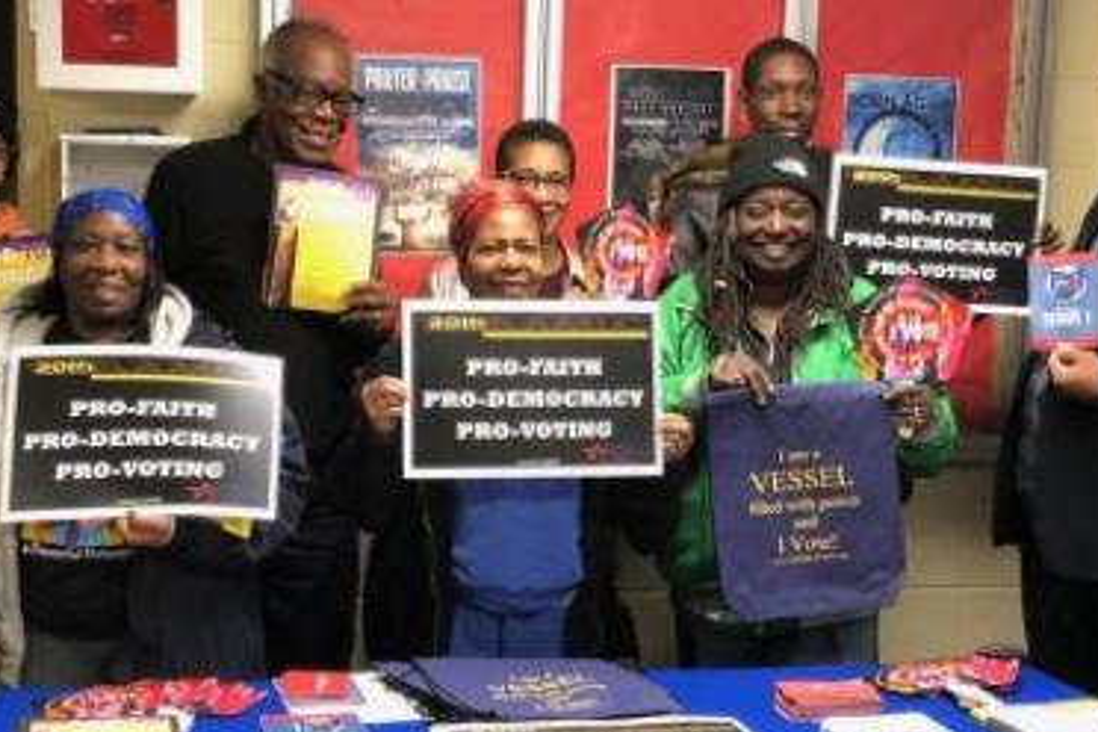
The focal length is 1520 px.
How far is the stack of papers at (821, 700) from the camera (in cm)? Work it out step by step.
Edge pixels: (773, 700), (882, 698)
Physical size ≈ 16.1 cm
Size in pixels = √((882 − 773)² + (700 − 698)²) = 109 px
Depth = focal length × physical size ÷ size in pixels = 1520 × 16.1 ÷ 109 = 224.5 cm
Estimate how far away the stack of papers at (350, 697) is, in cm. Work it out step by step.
Edge pixels: (279, 700), (416, 700)
Physical size ≈ 20.3 cm
Size in pixels = 416 − 279 = 137 px
Depth = focal length × physical size ÷ size in pixels = 1520 × 20.3 ÷ 137 = 225.2 cm
